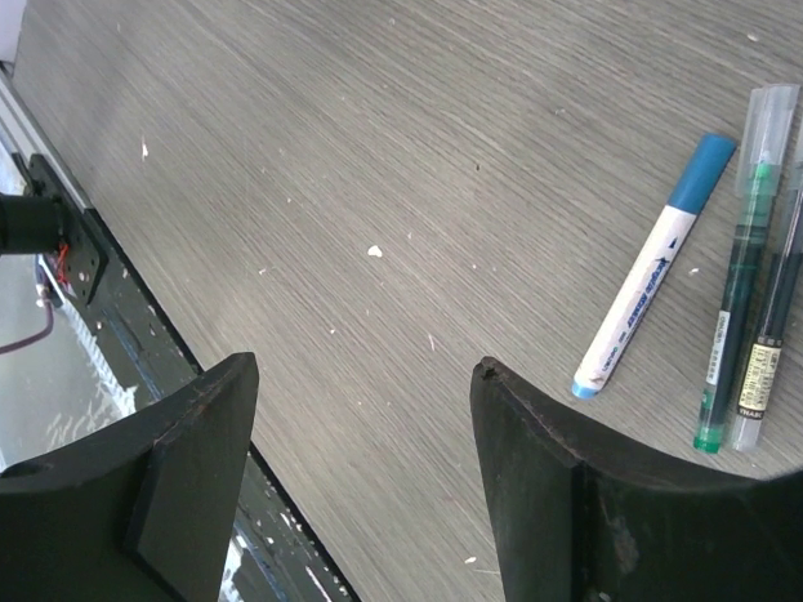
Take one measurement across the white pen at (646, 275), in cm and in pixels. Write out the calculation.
Real span ~ 12.2 cm
Opposite edges: (581, 397), (722, 136)
Apparent span = sqrt((722 - 581)**2 + (397 - 136)**2) = 297 px
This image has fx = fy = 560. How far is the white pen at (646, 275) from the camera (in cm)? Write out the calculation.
Distance = focal length * real span / apparent span = 560 * 12.2 / 297 = 23.0 cm
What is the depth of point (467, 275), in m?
0.298
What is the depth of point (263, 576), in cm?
43.0
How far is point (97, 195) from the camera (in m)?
0.562
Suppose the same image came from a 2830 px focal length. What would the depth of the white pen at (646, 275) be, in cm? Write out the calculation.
Distance = focal length * real span / apparent span = 2830 * 12.2 / 297 = 116.2 cm
